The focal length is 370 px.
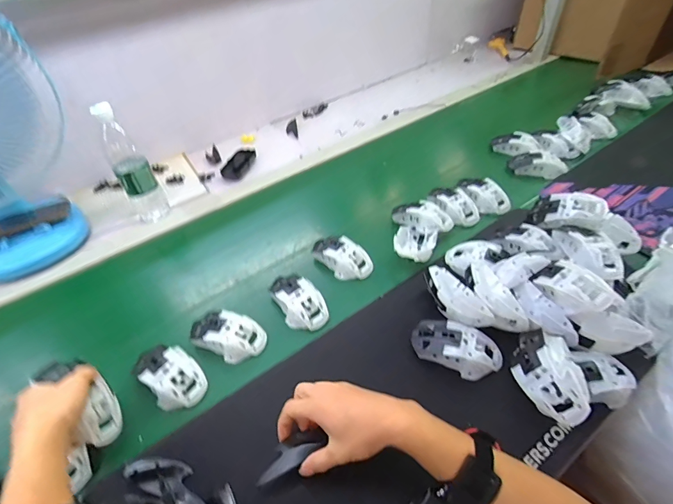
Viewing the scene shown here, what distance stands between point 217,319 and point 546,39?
131.3cm

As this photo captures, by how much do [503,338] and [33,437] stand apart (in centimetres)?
53.0

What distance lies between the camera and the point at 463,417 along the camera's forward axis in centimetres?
50.2

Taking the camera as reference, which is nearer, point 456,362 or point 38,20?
point 456,362

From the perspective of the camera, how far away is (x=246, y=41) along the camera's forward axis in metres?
0.938

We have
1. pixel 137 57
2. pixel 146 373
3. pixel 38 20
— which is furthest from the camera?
pixel 137 57

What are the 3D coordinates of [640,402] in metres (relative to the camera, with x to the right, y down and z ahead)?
(0.405, 0.201, 0.492)

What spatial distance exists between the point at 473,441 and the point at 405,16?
124.4 centimetres

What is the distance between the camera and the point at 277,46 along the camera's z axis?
100.3 centimetres

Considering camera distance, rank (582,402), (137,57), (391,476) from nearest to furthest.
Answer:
(582,402)
(391,476)
(137,57)

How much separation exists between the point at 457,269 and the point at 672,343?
0.940 ft

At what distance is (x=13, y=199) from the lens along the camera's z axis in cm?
72.7

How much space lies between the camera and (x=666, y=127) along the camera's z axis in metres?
0.892

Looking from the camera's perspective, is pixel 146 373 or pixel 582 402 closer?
pixel 582 402

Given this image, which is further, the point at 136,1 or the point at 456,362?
the point at 136,1

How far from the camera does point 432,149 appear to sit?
5.781 feet

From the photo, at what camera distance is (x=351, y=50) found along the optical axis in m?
1.200

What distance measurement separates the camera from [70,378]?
0.407 m

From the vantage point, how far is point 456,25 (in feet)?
4.136

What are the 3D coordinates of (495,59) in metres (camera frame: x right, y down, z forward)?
(0.545, -0.662, 1.266)

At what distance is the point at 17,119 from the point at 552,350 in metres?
0.875

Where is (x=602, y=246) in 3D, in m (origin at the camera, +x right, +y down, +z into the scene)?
(0.388, -0.008, 0.538)

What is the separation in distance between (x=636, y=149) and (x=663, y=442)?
0.769m
